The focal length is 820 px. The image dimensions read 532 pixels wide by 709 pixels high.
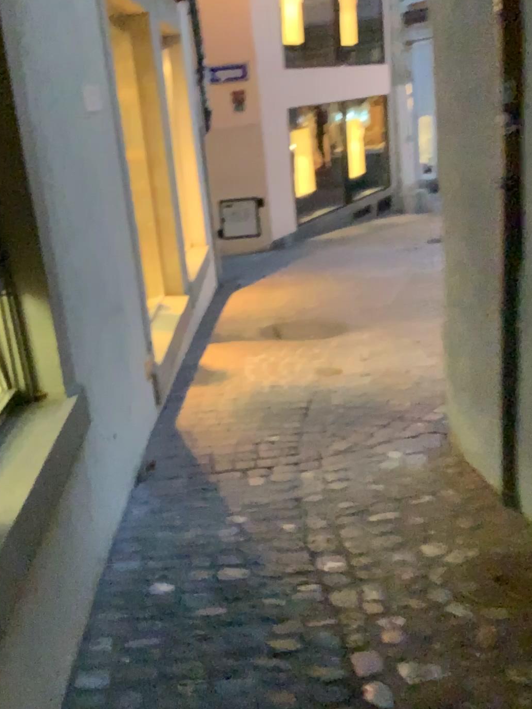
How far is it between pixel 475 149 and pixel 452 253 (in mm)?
436

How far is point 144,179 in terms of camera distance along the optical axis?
4820 mm

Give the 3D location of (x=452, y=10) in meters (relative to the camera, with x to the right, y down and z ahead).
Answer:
(0.63, -1.16, 2.76)

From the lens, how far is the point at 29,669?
70.4 inches

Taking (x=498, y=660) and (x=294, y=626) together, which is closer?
(x=498, y=660)

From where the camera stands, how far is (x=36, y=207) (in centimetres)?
233

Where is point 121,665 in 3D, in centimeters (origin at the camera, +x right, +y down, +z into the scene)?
(-39, 83, 220)

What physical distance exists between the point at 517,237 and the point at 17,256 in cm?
152

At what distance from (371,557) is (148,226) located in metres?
2.78

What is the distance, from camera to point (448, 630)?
7.38 ft

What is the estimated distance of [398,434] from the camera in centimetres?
376

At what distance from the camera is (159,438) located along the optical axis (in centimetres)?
404

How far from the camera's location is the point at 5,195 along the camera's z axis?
223cm

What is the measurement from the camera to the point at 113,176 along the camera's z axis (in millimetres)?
3709

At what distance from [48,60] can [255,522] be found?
5.74ft

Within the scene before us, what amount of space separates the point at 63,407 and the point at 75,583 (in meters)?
0.49

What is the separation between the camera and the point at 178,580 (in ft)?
8.65

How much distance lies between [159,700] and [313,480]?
4.76ft

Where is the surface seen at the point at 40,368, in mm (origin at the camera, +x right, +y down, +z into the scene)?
(-650, 41, 2352)
